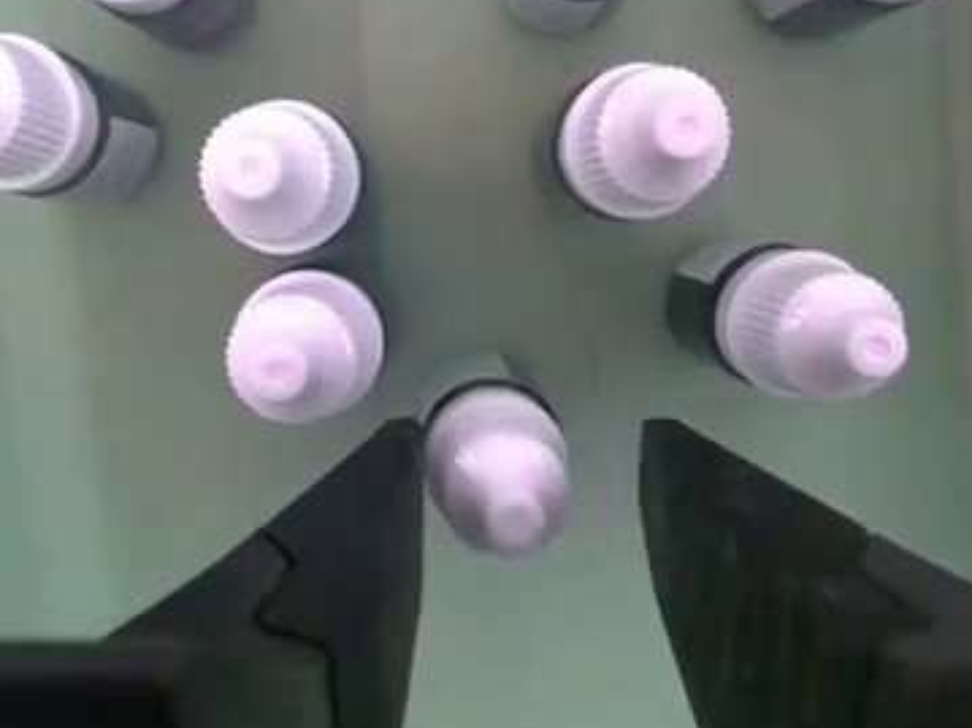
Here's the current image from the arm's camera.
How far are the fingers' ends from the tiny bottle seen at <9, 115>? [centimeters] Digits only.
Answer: 7.0
